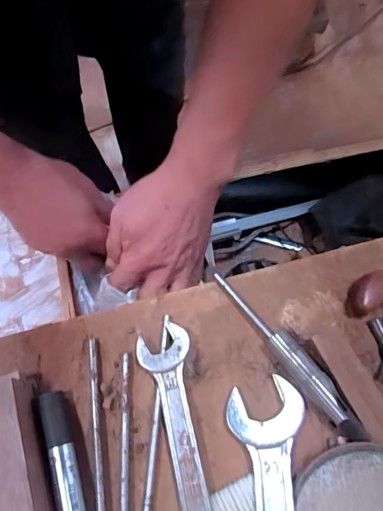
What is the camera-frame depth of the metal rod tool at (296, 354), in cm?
29.2
